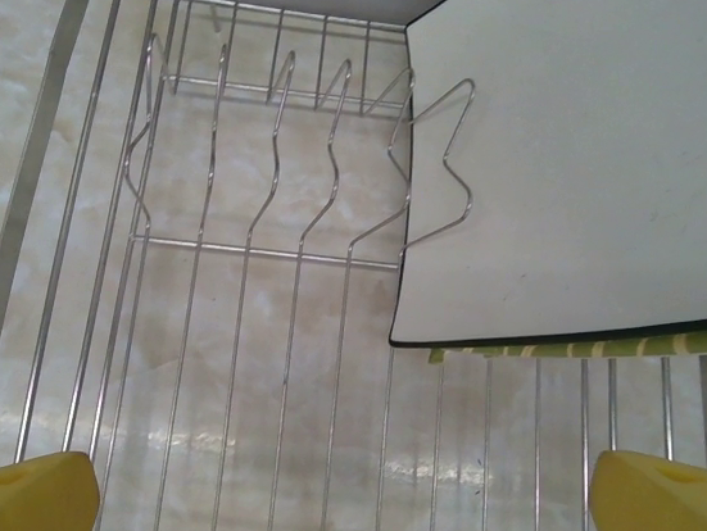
I want the depth gap: how far behind the white square plate at 572,166 is the dish rack at 252,250?
[a] 2.8 inches [b] 1.8 inches [c] 4.3 inches [d] 6.5 inches

c

How far are the spot at pixel 108,488 and the white square plate at 572,166 from each other?
[a] 11.9 inches [b] 21.4 inches

a

What depth would a depth sensor at the camera report for the spot at pixel 458,303?
[a] 10.1 inches [b] 6.8 inches

a

I want to know how far the spot at pixel 377,408 is from the camera.
[a] 5.7 inches [b] 12.3 inches

b

Need depth of the spot at pixel 504,140 from the camera.
[a] 17.7 inches [b] 9.9 inches [c] 5.6 inches

b

Which is the far one, the spot at pixel 693,13 or the spot at pixel 456,497?
[a] the spot at pixel 456,497 [b] the spot at pixel 693,13

a

